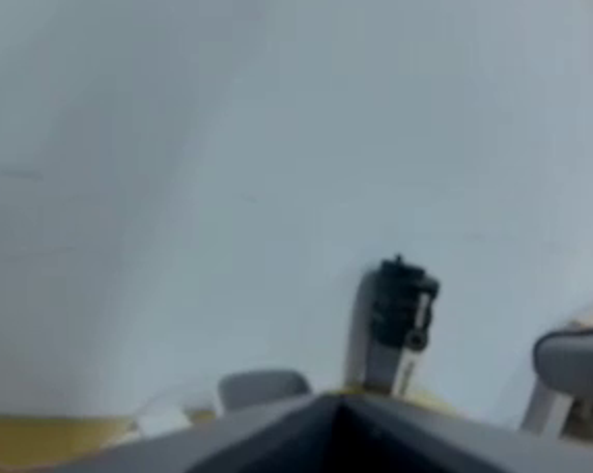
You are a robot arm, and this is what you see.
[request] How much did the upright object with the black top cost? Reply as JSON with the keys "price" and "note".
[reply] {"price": null, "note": "The photo doesn't show what it cost, so I can't tell."}
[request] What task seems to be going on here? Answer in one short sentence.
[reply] The task isn't clear from this photo, as nothing can be seen being held or moved.
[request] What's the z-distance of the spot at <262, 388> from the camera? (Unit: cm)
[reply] ~28.1 centimeters
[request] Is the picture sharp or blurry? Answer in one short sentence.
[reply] The picture is blurry, with soft edges and little fine detail.
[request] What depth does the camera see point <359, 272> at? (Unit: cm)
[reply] ~40.1 centimeters
